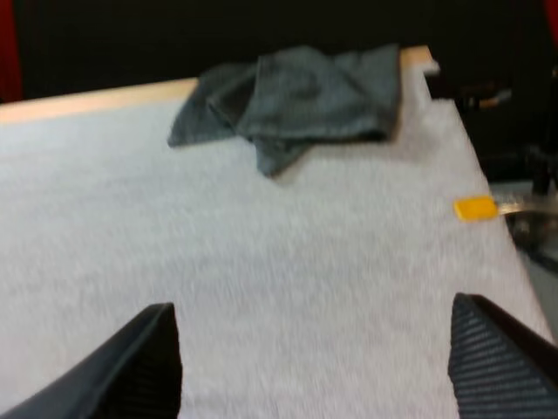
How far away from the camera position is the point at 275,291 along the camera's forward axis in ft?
1.521

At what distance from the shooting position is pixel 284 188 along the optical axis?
0.558m

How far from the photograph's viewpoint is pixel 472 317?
0.105 m

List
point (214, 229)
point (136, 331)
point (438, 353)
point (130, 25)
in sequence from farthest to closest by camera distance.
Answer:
point (130, 25)
point (214, 229)
point (438, 353)
point (136, 331)

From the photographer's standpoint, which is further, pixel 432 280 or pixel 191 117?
pixel 191 117

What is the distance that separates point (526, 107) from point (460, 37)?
20.8 cm

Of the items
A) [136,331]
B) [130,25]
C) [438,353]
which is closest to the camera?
[136,331]

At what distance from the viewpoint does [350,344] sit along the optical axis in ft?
1.333

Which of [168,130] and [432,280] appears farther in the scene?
[168,130]

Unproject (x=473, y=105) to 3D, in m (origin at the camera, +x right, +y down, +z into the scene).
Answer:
(0.220, -0.131, 0.624)

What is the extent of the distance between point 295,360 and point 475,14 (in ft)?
3.052

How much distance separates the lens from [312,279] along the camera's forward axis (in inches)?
18.31

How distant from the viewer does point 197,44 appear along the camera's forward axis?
1125mm

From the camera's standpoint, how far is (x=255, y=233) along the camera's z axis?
526mm

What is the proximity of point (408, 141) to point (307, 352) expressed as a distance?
0.275 m

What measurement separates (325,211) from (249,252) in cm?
8.7

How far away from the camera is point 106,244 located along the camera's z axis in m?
0.542

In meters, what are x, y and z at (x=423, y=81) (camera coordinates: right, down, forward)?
(0.165, -0.163, 0.640)

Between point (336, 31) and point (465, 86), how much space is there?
1.716 ft

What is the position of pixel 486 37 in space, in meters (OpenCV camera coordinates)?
(0.411, -0.366, 1.092)

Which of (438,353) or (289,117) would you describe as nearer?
(438,353)

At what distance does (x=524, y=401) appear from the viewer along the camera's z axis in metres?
0.085
